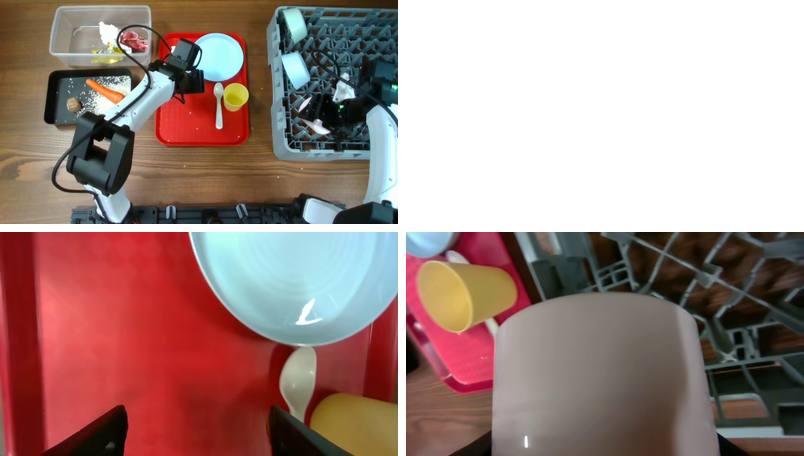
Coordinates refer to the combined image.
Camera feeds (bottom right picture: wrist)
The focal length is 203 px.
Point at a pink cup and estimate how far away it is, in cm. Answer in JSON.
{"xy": [602, 375], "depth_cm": 5.3}
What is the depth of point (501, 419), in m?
0.061
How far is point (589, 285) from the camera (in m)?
0.209
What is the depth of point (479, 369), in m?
0.376
